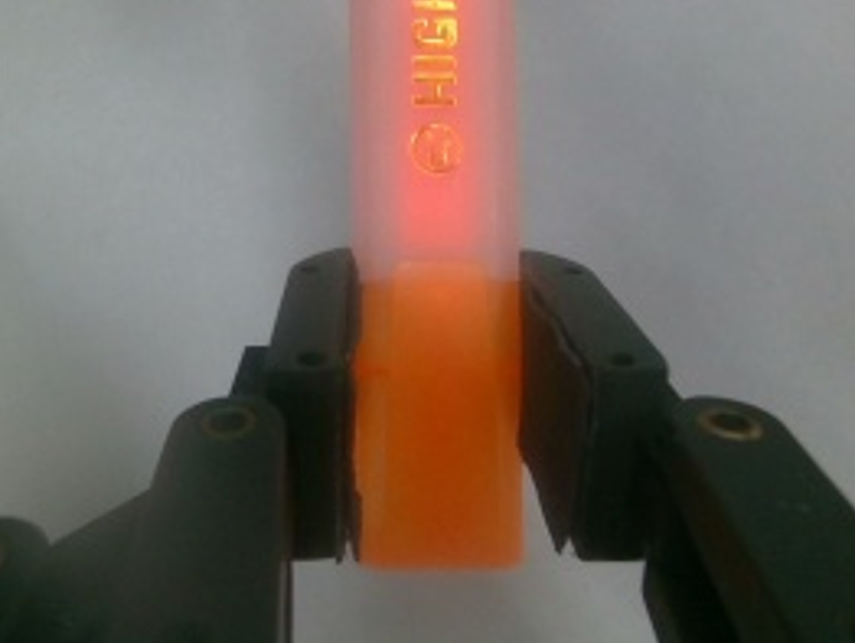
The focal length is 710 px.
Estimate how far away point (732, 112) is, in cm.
17.5
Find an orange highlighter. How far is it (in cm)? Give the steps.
Pixel: (435, 246)
Edges: (358, 220), (518, 219)
Span in pixels = sqrt((518 - 358)^2 + (220 - 219)^2) = 160 px
Actual span ≈ 1.8 cm
Depth = focal length * actual span / span in pixels = 710 * 1.8 / 160 = 8.0 cm
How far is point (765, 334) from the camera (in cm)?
15.7
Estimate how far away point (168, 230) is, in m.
0.176
